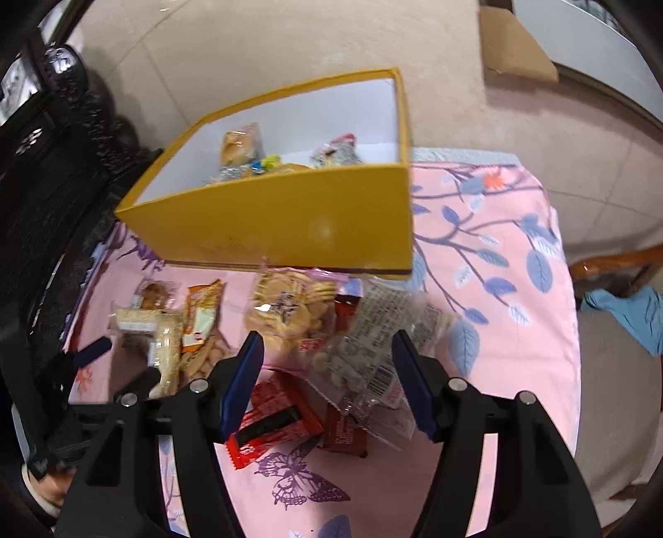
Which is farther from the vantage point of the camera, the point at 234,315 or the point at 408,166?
the point at 234,315

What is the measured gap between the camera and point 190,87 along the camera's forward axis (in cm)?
28.5

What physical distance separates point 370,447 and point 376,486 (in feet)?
0.108

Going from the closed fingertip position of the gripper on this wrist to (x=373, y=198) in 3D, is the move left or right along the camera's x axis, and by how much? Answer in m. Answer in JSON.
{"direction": "right", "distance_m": 0.025}

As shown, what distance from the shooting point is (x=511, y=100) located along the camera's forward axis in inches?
8.48

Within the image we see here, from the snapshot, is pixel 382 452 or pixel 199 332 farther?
pixel 199 332

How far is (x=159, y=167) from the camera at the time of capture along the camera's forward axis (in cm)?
28.0

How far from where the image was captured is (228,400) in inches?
2.75

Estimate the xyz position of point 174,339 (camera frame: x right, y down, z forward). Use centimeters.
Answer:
(-15.1, 6.7, 20.9)

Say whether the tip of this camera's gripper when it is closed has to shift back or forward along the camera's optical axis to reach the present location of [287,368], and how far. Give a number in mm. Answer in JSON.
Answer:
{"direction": "forward", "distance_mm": 41}

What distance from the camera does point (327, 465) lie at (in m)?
0.148

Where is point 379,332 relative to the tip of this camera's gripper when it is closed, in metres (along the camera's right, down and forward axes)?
(0.030, 0.002, 0.022)

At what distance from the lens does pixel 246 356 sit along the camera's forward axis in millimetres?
93

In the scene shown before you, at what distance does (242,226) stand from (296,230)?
4.6 centimetres

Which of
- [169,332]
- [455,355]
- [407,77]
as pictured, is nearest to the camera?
[455,355]

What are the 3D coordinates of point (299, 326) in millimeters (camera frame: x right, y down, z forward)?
(-22, 41, 187)

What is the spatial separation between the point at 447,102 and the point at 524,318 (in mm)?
280

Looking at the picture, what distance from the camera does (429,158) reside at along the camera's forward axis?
0.990 feet

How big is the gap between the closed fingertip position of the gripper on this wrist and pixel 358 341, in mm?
29

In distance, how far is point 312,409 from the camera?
16.7 centimetres

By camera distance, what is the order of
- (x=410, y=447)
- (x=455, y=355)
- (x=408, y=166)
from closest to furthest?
(x=408, y=166) < (x=410, y=447) < (x=455, y=355)

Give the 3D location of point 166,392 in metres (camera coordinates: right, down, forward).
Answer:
(-0.156, 0.116, 0.187)

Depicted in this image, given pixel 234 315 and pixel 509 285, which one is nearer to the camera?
pixel 509 285

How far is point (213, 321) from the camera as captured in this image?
0.223m

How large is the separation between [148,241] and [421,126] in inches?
15.73

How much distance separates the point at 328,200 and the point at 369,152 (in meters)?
0.222

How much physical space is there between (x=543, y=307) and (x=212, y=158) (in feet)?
1.629
